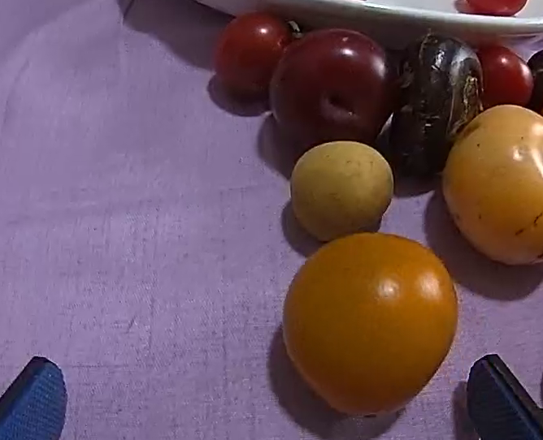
Which is the more distant of point (186,2) and point (200,361)?
A: point (200,361) B: point (186,2)
B: point (186,2)
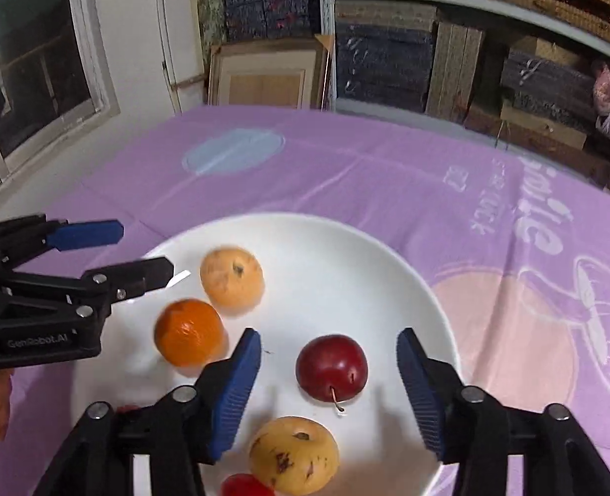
Which is the more distant of point (451,79) and point (401,399)?
A: point (401,399) B: point (451,79)
B: point (451,79)
